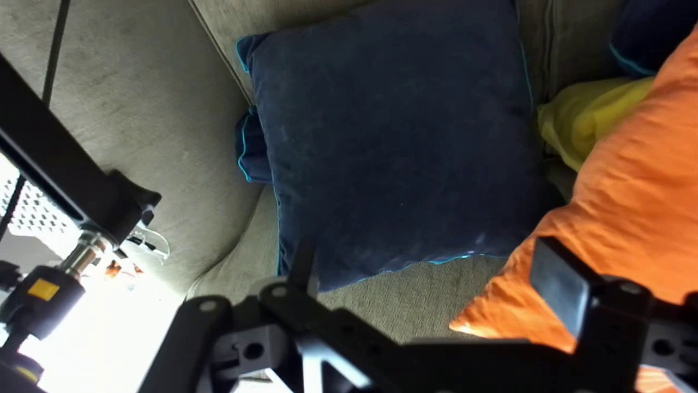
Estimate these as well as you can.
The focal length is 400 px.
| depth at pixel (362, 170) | 511 millimeters |
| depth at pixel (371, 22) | 535 millimeters |
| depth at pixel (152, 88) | 654 millimeters |
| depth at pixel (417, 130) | 493 millimeters |
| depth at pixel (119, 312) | 1078 millimeters |
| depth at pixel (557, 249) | 144 millimeters |
